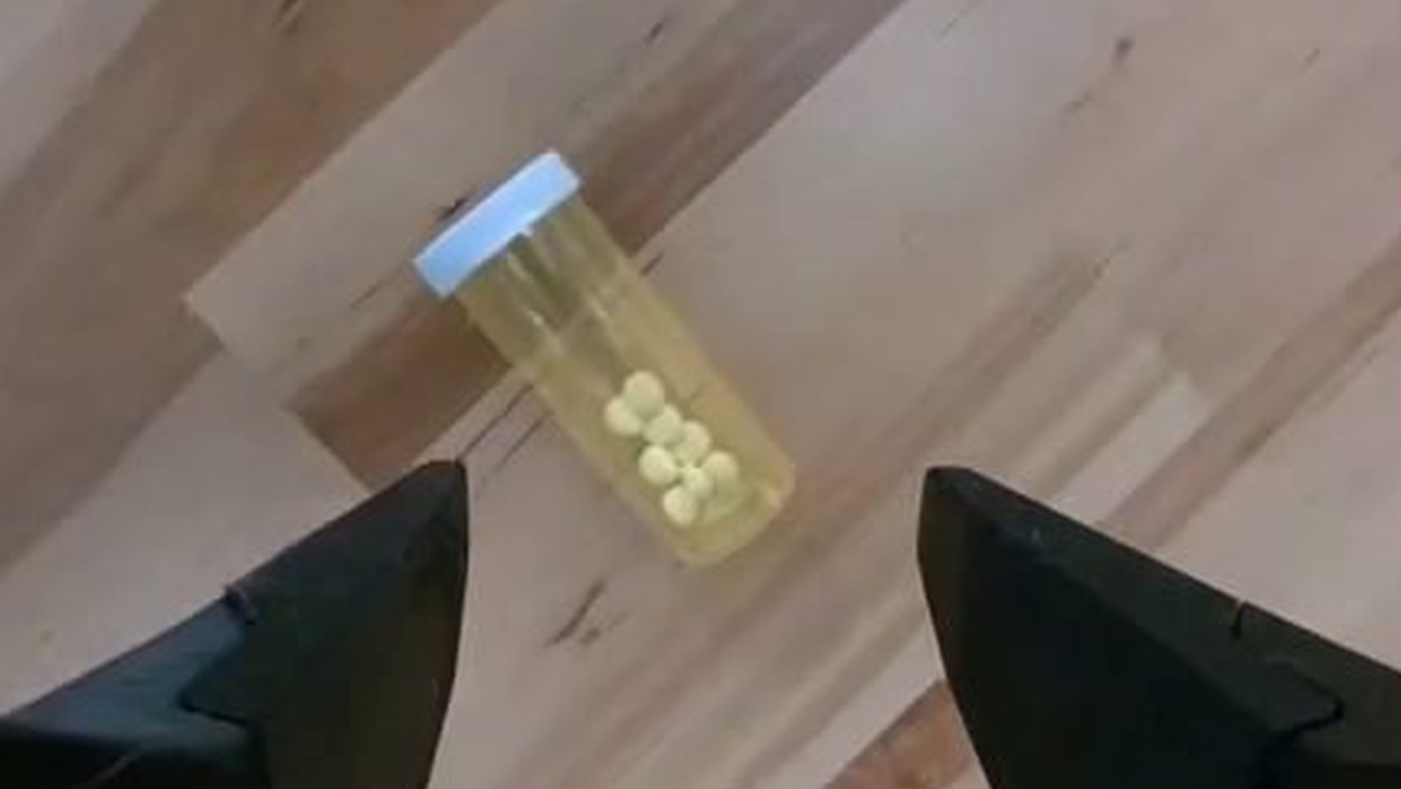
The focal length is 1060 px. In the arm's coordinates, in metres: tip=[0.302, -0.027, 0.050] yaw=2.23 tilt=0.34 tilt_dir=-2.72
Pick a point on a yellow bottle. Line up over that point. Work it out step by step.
Yellow bottle: pixel (607, 404)
Spot straight below the gripper: (653, 444)
Error right in the picture ≈ -0.008 m
Error up in the picture ≈ 0.006 m
Picture right, in the arm's axes = (cos(yaw), sin(yaw)) = (cos(2.23), sin(2.23)) = (-0.612, 0.790)
Picture up, in the arm's axes = (-sin(yaw), cos(yaw)) = (-0.790, -0.612)
Move = error right × picture right + error up × picture up = -0.008 × (-0.612, 0.790) + 0.006 × (-0.790, -0.612) = (0.000, -0.010) m
Goal = tip + move = (0.302, -0.027) + (0.000, -0.010) = (0.302, -0.037) m
Length of the move = √(0.000² + (-0.010)²) = 0.010 m
Lined up to begin with (within 0.02 m)? 0.010 < 0.02, so yes
